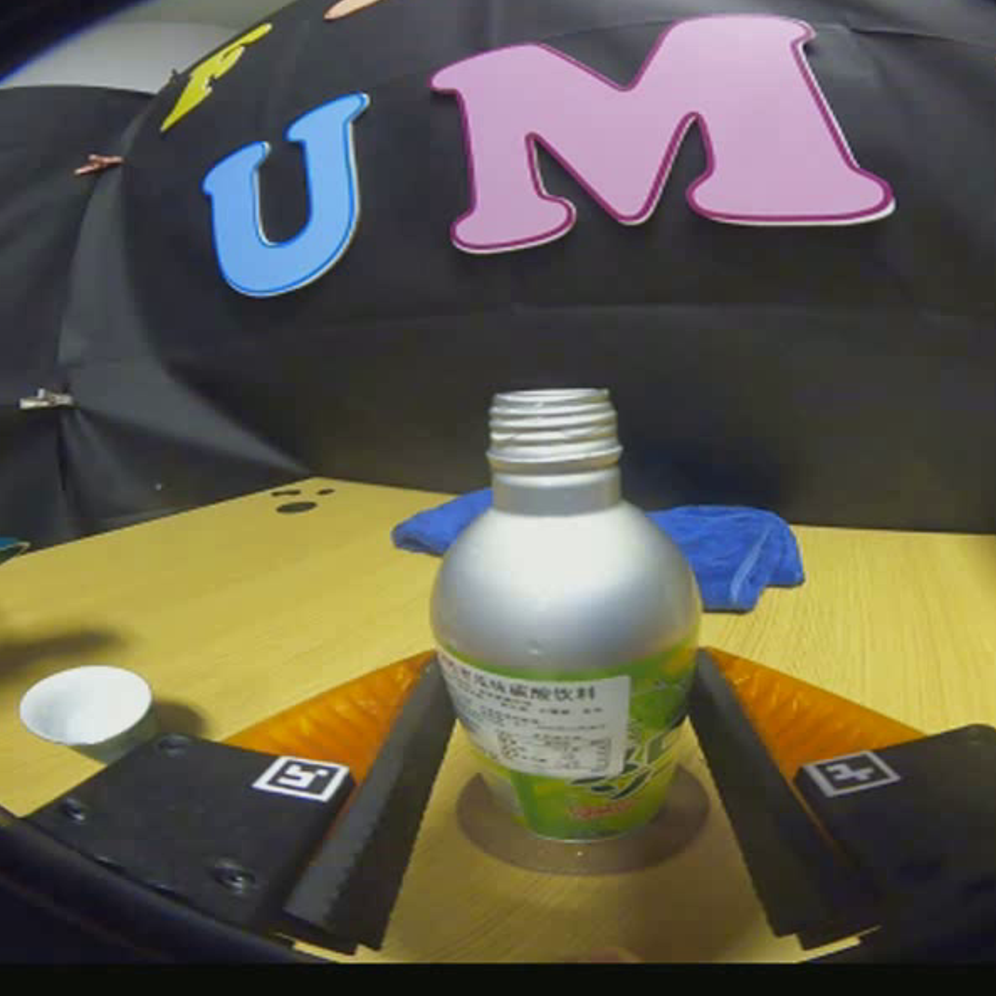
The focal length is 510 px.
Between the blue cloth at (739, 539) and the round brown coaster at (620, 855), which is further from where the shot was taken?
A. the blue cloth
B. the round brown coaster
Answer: A. the blue cloth
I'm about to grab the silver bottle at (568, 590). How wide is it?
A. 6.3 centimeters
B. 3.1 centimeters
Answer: A. 6.3 centimeters
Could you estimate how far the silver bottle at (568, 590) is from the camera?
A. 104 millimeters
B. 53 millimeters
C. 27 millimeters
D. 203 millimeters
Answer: A. 104 millimeters
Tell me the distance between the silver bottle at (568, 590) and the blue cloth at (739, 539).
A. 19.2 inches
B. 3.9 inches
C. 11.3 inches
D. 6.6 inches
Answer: C. 11.3 inches
